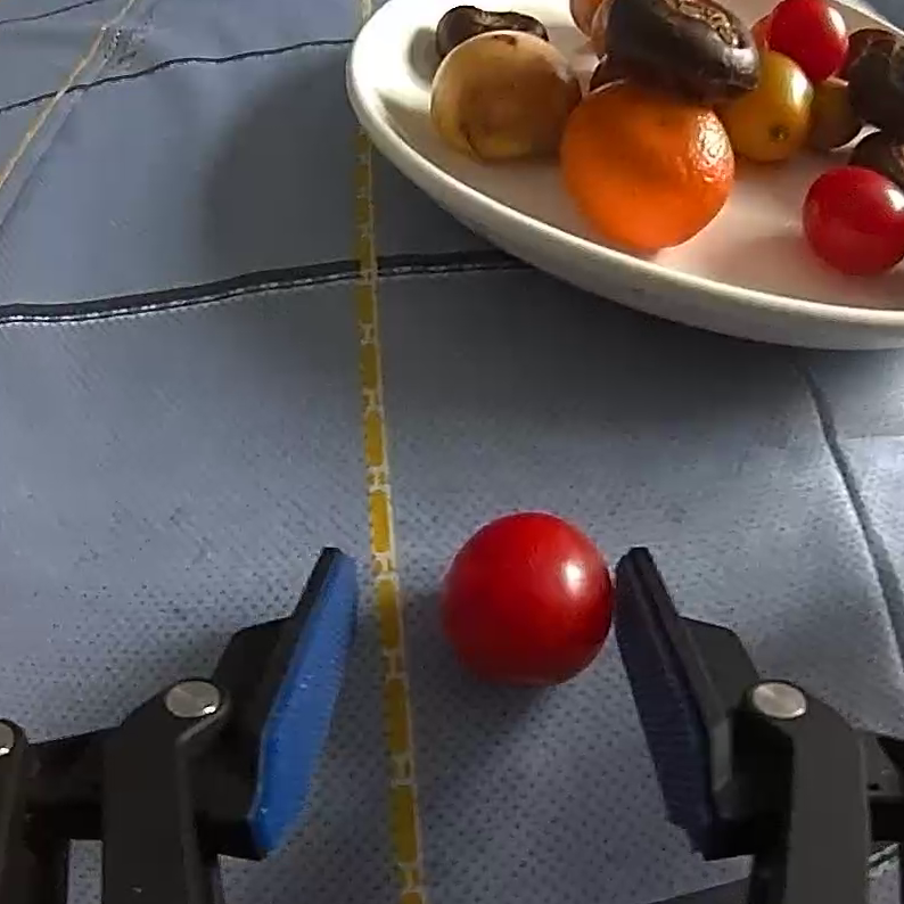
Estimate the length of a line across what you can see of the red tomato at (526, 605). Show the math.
Actual size ≈ 3.0 cm
Opposite edges: (526, 511), (526, 687)
Size in pixels = 687 - 511 = 176 px
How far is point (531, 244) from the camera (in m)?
0.149
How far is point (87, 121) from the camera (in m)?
0.256
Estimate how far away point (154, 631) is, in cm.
12.7
